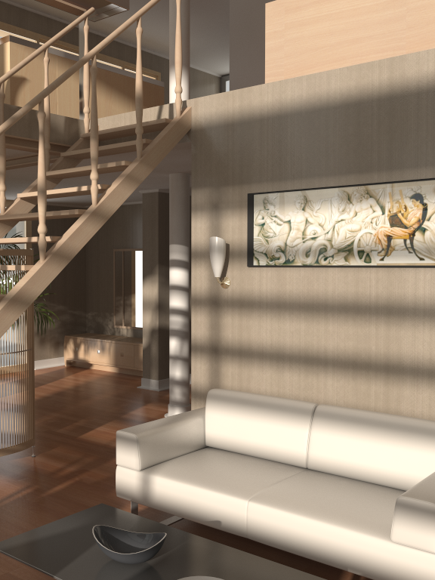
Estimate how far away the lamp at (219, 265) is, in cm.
456.5
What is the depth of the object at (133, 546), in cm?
278.5
